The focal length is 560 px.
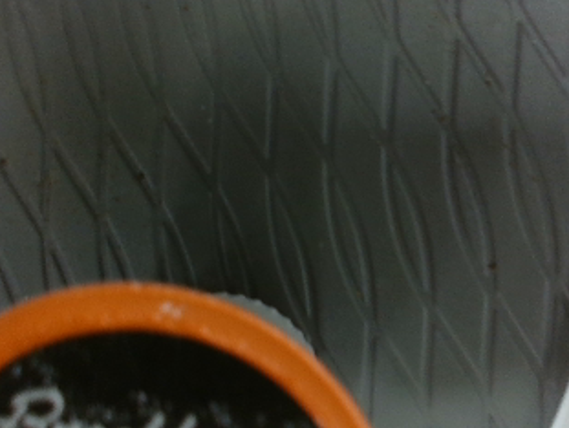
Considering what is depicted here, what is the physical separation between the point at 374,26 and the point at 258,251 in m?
0.041

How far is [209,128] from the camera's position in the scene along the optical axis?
0.094 metres

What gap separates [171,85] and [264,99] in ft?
0.052

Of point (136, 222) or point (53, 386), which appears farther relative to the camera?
point (136, 222)

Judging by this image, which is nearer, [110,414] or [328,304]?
[110,414]

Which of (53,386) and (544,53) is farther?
(544,53)

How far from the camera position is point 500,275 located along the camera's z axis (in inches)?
3.57

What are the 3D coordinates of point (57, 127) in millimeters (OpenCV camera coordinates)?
(-38, -15, 95)

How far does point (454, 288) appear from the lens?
3.59 inches

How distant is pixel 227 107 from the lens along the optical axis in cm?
9.3

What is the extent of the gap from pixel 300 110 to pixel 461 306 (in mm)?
42

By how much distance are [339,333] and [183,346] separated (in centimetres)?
4.7

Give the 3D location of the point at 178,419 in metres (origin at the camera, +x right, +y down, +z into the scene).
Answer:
(-0.009, 0.018, 0.050)

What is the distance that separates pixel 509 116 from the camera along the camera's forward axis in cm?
9.0

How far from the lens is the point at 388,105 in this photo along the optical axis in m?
0.091

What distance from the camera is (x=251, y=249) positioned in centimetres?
9.4

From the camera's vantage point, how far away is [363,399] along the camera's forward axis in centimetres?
9.3

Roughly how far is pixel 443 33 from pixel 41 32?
0.066m

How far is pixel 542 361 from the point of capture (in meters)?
0.091

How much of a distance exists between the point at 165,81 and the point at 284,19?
2.2 cm

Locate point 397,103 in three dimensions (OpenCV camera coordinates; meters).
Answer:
(0.019, -0.018, 0.091)
